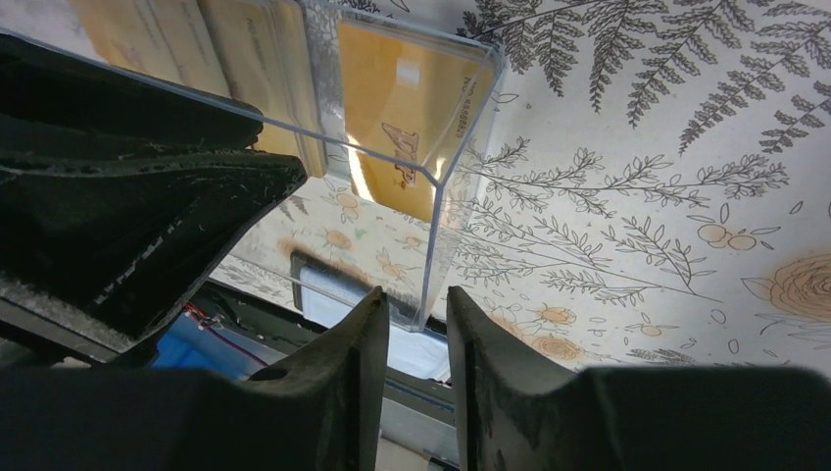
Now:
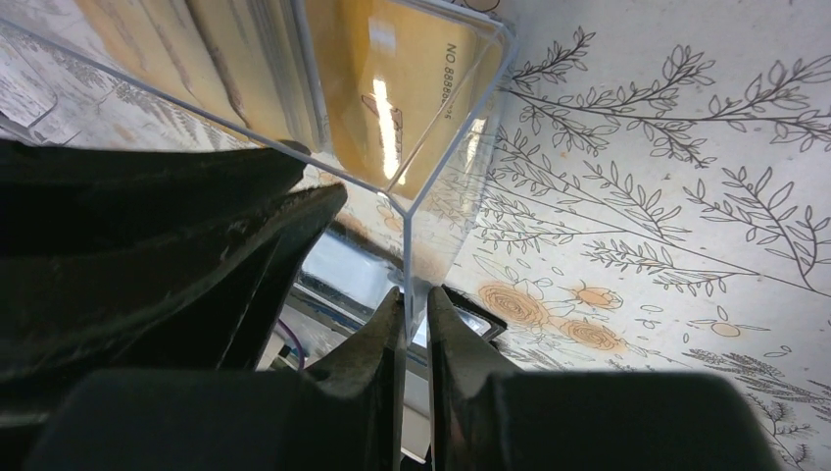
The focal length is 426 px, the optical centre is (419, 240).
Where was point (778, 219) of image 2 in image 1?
[662, 248]
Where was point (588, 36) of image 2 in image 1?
[526, 141]
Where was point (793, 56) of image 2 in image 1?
[643, 154]
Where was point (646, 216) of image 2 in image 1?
[580, 251]
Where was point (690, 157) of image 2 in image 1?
[600, 211]
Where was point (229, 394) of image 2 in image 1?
on the gripper
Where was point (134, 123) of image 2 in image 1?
hidden
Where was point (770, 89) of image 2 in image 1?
[636, 172]
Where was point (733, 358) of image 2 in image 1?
[661, 353]
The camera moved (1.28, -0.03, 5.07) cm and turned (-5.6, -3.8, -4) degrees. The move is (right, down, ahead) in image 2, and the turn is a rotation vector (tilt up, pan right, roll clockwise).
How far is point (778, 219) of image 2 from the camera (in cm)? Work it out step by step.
In image 1: (662, 248)
Lens distortion: small
Corrected for the turn = (662, 248) rotated by (5.6, 3.8, 4) degrees = (702, 224)
Parallax in x = 702 - 778 = -76 px
Pixels from centre = 702 - 419 = 283 px
Depth = (focal length × move right - pixels from centre × move ahead) / parallax = (426 × 1.28 - 283 × 5.07) / (-76) = (545.28 - 1434.81) / (-76) = -889.53 / (-76) = 11.7 cm
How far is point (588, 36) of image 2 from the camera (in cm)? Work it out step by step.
In image 1: (526, 141)
Lens distortion: small
Corrected for the turn = (526, 141) rotated by (5.6, 3.8, 4) degrees = (569, 103)
Parallax in y = 103 - 36 = 67 px
Pixels from centre = 103 - 240 = -137 px
Depth = (focal length × move down - pixels from centre × move ahead) / parallax = (426 × (-0.03) - (-137) × 5.07) / 67 = (-12.78 - (-694.59)) / 67 = 681.81 / 67 = 10.2 cm
